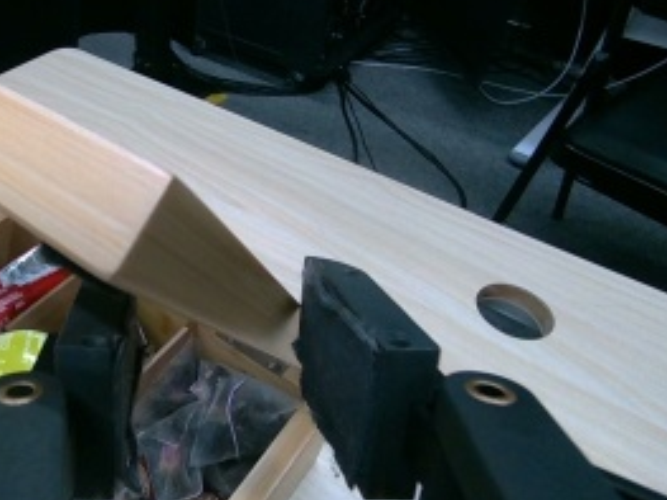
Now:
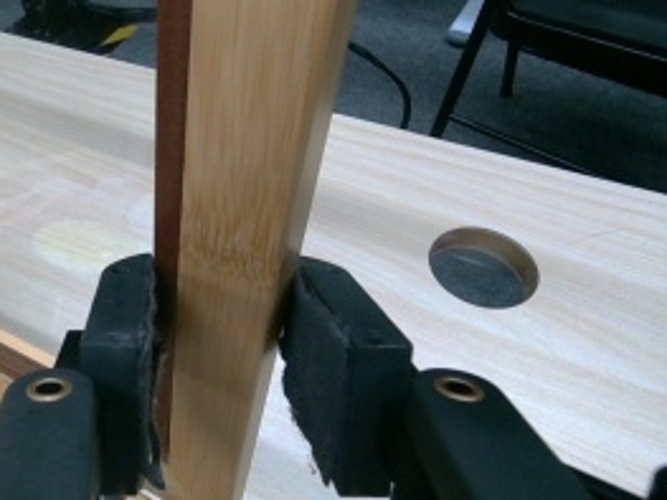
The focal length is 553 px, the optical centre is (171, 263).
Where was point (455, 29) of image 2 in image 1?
[517, 150]
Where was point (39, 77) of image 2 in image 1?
[197, 124]
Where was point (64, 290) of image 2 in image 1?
hidden
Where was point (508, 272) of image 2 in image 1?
[533, 322]
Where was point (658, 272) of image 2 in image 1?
[640, 337]
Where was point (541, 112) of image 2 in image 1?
[588, 239]
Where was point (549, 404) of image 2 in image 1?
[547, 402]
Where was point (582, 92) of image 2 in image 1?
[629, 228]
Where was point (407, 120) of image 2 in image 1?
hidden
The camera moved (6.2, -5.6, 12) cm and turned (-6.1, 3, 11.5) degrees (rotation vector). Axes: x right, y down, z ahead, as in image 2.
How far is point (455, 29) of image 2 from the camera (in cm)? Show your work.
Same point in image 1: (517, 150)
Lens distortion: small
Corrected for the turn = (517, 150) rotated by (6.1, -3, -11.5) degrees = (454, 27)
Disparity in y = 27 - 29 = -2 px, too small to triangulate
Estimated depth ≈ 137.9 cm
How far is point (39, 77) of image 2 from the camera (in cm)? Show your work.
Same point in image 1: (197, 124)
Lens distortion: small
Corrected for the turn = (197, 124) rotated by (6.1, -3, -11.5) degrees = (133, 60)
Disparity in x = 133 - 39 = 94 px
Pixels from centre = 133 - 171 = -38 px
Depth = (focal length * move right - pixels from centre * move ahead) / disparity = (553 * 6.2 - (-38) * 12) / 94 = (3428.6 - (-456)) / 94 = 3884.6 / 94 = 41.3 cm
